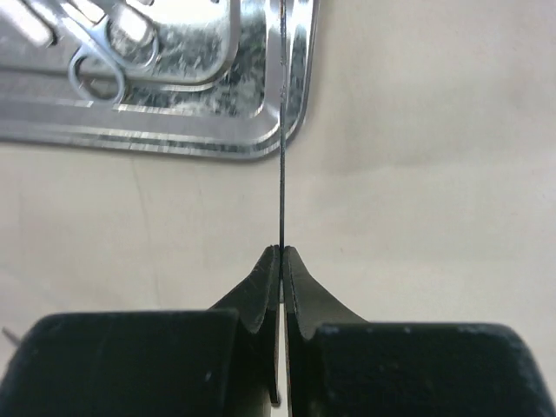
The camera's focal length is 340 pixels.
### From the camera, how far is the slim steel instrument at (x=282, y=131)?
183 mm

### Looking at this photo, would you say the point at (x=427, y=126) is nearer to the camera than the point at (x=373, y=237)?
yes

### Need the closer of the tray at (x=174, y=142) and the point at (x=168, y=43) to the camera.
the point at (x=168, y=43)

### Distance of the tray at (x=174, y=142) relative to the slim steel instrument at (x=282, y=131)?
61 mm

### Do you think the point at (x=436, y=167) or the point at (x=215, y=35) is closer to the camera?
the point at (x=215, y=35)

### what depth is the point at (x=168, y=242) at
226 mm

